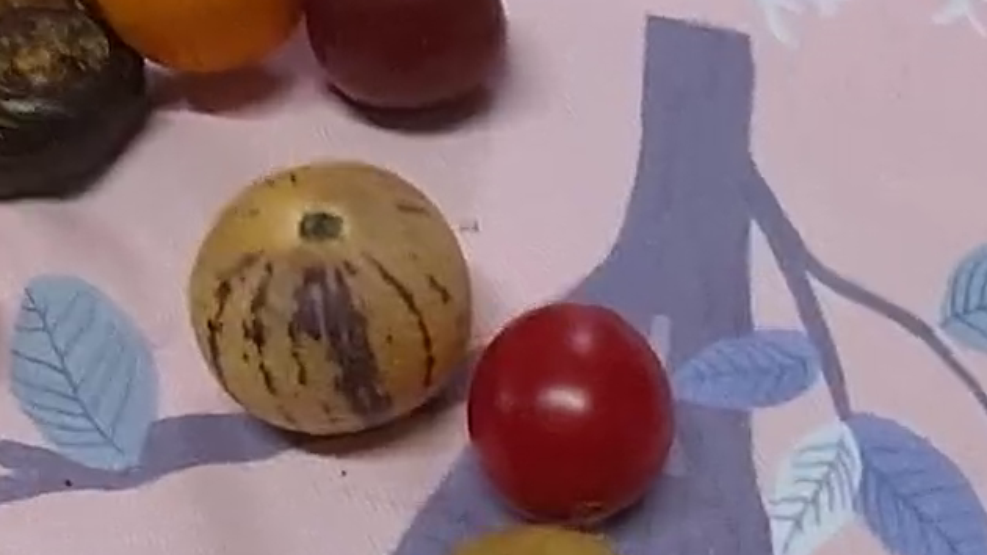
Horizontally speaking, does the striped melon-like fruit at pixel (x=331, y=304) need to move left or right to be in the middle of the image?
right
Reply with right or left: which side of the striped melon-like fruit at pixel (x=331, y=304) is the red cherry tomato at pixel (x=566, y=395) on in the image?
right
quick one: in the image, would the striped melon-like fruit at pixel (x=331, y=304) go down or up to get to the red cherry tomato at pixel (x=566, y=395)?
down
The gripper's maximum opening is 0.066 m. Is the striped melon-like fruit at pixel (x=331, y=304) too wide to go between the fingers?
nope
